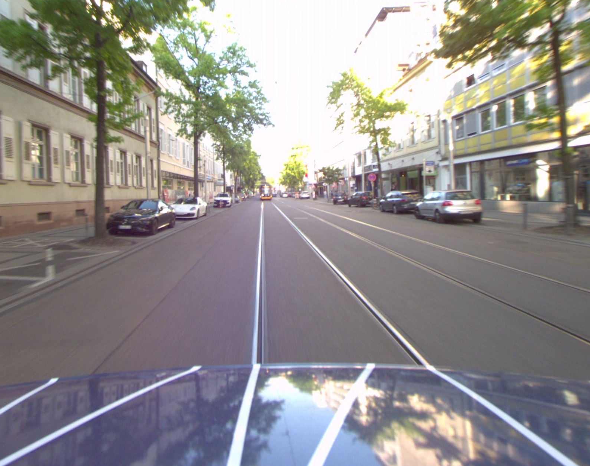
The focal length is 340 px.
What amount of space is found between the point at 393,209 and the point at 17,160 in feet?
66.0

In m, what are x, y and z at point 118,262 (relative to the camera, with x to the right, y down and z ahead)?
(-4.76, 0.76, 8.63)

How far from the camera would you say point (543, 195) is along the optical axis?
18.3 m

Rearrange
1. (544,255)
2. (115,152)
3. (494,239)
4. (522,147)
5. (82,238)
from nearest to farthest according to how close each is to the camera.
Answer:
1. (544,255)
2. (494,239)
3. (82,238)
4. (522,147)
5. (115,152)

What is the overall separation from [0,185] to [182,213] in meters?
10.00

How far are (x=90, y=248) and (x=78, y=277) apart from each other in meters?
3.18

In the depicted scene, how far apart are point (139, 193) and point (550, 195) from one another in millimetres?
25247

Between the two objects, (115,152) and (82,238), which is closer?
(82,238)

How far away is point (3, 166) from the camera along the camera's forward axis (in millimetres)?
10931

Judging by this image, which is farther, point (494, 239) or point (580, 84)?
point (580, 84)

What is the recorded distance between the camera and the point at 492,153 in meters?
20.4

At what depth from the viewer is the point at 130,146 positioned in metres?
22.4

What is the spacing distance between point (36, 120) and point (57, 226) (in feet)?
15.3

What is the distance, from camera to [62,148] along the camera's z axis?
47.3 feet

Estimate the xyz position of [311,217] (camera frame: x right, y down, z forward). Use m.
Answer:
(0.83, -1.03, 20.68)

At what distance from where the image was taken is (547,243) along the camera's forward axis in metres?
10.8

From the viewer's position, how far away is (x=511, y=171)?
23.4 meters

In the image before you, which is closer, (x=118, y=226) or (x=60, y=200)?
(x=118, y=226)

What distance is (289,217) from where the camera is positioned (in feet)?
68.5

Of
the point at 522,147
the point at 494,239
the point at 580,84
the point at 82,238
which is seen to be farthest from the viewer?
the point at 522,147

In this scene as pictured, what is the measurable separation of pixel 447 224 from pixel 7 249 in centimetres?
1721

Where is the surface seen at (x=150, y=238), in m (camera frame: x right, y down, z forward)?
(-5.87, 0.17, 13.01)

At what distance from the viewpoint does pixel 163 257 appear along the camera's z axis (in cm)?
908
